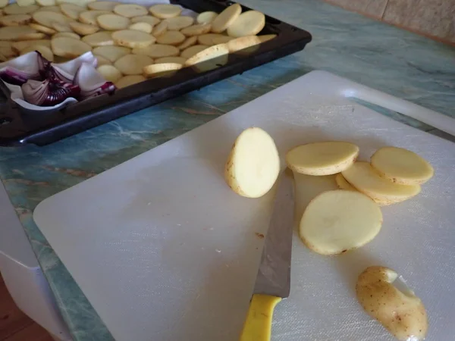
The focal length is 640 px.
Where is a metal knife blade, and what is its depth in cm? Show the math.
Pixel: (277, 244)
Edges: (271, 294), (287, 170)
Size in pixels = √((287 − 271)² + (294 − 170)²) = 125 px
Actual size ≈ 9.3 cm
Depth = focal length × actual size / size in pixels = 640 × 9.3 / 125 = 47.6 cm
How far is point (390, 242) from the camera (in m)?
0.499
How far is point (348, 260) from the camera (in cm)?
48.3
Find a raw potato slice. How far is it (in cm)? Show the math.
Pixel: (340, 222)
Edges: (299, 232), (381, 212)
Size in pixels = √((381 − 299)² + (232 − 212)²) = 84 px
Actual size ≈ 6.4 cm
Depth = focal length × actual size / size in pixels = 640 × 6.4 / 84 = 48.8 cm
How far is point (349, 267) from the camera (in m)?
0.478
